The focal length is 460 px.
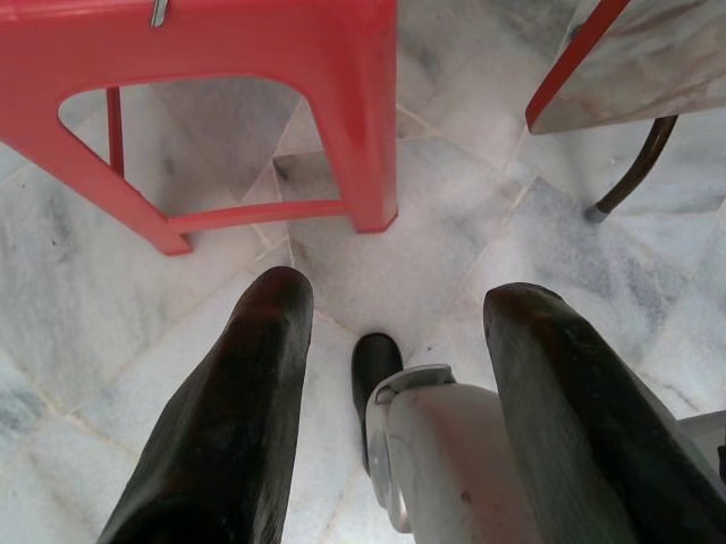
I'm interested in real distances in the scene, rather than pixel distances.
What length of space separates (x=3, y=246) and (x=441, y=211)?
0.617m

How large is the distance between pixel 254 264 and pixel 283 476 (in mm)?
593

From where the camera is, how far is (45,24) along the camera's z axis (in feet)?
0.676

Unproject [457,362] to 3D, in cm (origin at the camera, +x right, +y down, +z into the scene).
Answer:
(12.9, 12.3, 64.1)

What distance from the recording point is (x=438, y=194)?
659 mm

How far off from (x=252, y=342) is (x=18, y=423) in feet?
2.427

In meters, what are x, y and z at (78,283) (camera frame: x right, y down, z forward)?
(-0.399, 0.014, 0.638)

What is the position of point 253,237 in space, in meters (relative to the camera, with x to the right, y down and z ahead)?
(-0.157, -0.051, 0.647)

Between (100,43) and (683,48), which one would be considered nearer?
(100,43)

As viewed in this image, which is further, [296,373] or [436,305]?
[436,305]

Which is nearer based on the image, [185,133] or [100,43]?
[100,43]

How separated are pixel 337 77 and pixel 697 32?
0.698ft

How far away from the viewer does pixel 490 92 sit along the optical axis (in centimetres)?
67.3

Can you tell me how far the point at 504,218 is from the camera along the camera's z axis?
65.9 centimetres

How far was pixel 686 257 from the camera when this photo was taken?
660mm

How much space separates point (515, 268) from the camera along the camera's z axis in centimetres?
65.3

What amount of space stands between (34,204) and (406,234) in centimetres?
52.7

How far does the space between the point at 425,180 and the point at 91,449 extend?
59.1cm

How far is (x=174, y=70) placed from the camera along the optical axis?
0.231m

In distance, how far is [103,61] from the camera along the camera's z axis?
0.221 metres

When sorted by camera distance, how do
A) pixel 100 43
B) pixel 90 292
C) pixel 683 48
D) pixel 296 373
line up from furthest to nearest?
1. pixel 90 292
2. pixel 683 48
3. pixel 100 43
4. pixel 296 373

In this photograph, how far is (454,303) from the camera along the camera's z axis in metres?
0.647

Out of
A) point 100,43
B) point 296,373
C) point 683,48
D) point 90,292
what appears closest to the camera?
point 296,373
